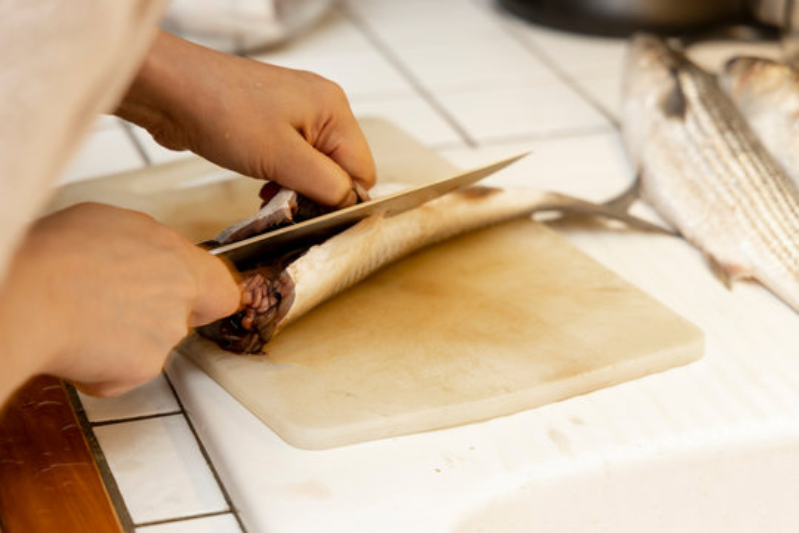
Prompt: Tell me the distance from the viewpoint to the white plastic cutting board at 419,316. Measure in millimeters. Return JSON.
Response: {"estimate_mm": 957}

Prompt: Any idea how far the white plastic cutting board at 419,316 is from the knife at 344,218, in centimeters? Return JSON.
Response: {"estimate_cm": 7.3}

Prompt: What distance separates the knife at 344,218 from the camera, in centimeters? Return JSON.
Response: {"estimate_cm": 93.7}

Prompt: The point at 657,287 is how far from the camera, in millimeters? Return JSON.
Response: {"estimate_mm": 1021}

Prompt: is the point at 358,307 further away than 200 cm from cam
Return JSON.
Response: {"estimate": false}

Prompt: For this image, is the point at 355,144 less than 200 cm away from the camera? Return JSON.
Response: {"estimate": true}

